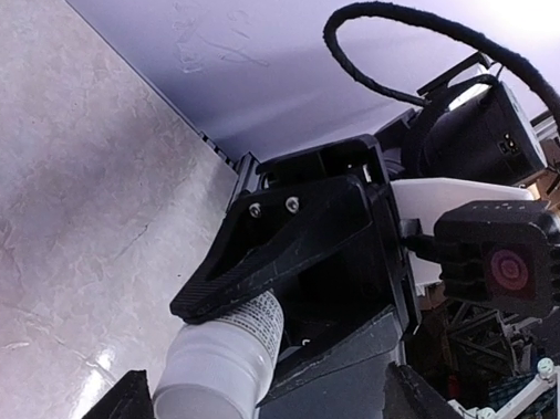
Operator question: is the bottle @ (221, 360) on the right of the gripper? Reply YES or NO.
NO.
